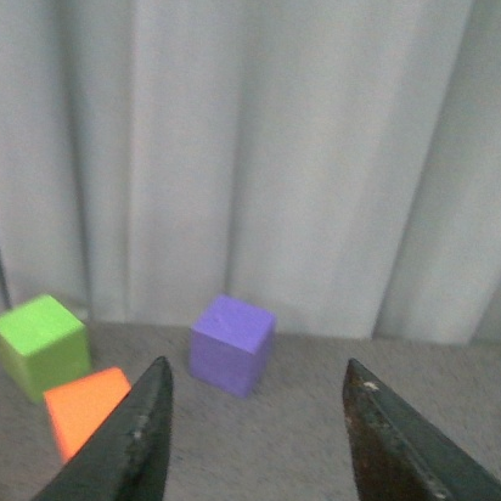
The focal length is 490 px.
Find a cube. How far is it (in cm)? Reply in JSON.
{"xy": [234, 331], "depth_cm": 43.6}
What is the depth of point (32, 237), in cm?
46.0
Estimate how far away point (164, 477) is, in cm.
8.9
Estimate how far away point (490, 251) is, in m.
0.462
